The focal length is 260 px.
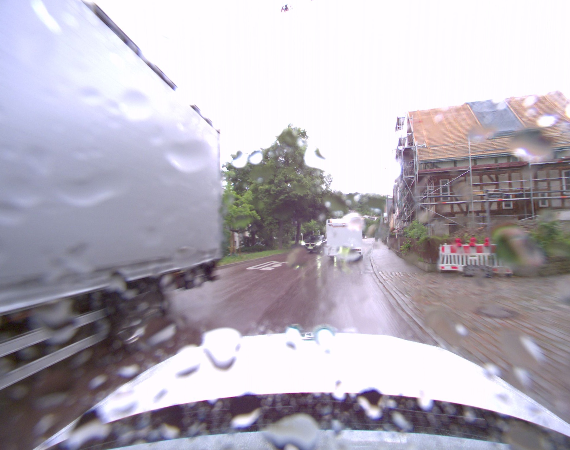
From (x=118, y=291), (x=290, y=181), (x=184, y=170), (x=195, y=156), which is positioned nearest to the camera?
(x=118, y=291)

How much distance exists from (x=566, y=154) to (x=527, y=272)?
13120mm

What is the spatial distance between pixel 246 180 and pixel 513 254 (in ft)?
82.7

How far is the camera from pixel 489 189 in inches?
579

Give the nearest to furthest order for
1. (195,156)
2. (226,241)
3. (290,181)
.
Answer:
(195,156), (226,241), (290,181)

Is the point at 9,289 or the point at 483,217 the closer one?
the point at 9,289

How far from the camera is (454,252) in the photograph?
352 inches

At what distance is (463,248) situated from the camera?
28.7ft

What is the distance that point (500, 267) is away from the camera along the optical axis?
7.91m

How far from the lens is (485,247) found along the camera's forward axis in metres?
8.29

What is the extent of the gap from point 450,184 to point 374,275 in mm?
11351

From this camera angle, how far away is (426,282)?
306 inches

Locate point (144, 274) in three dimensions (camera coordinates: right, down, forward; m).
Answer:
(-1.86, 0.65, 3.67)

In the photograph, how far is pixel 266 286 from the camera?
819 cm

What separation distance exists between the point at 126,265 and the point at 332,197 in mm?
30347

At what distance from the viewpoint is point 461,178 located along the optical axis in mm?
16455

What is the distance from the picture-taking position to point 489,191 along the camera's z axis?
1580cm

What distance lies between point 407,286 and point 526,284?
10.0 feet

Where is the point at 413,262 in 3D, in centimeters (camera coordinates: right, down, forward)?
(607, 174, 1180)

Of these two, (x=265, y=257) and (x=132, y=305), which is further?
(x=265, y=257)

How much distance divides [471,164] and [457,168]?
740 mm

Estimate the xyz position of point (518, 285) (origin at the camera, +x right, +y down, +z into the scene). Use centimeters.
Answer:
(630, 160, 648)
